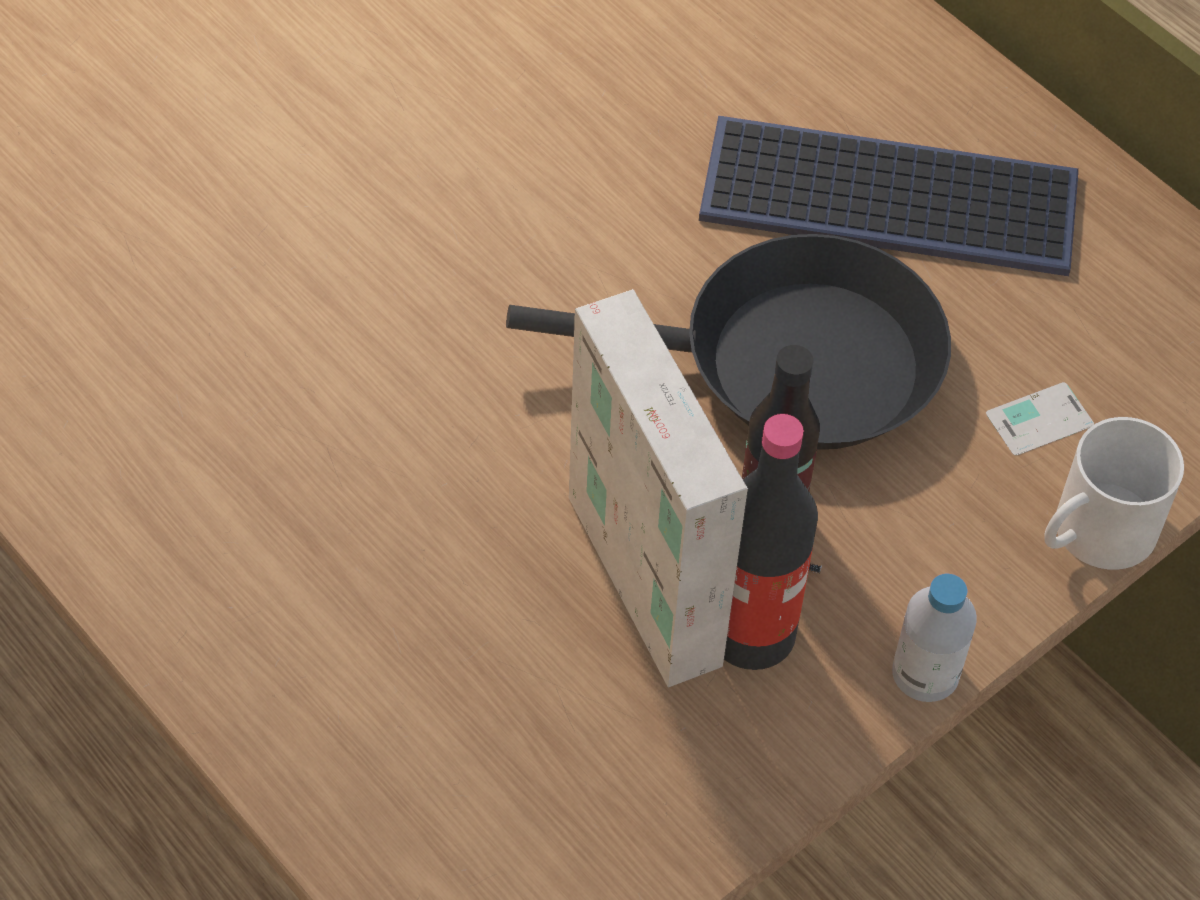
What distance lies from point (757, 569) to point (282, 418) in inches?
19.97

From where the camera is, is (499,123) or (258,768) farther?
(499,123)

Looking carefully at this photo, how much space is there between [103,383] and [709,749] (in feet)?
2.158

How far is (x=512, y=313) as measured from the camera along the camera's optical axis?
222.5cm

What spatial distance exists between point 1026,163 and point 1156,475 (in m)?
0.400

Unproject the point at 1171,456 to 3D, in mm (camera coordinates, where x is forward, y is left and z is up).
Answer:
(2138, -494, -6)

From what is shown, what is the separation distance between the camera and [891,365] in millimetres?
2292

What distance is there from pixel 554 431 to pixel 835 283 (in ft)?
1.035

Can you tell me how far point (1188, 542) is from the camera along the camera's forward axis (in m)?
2.787

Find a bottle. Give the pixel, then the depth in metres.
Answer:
(772, 552), 1.955 metres

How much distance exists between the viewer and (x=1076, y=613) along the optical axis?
2.149m

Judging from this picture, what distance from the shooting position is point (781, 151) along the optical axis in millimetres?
2422

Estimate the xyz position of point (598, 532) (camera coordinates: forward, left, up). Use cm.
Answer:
(214.2, 0.1, -7.2)

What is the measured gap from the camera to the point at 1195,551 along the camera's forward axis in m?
2.786

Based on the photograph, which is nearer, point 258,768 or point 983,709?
point 258,768

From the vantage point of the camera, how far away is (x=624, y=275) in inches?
92.48

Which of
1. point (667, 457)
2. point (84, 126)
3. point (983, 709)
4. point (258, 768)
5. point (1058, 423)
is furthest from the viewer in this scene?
point (983, 709)

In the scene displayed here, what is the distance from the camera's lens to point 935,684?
207.0cm

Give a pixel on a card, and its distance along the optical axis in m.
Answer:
(1039, 418), 2.266 m
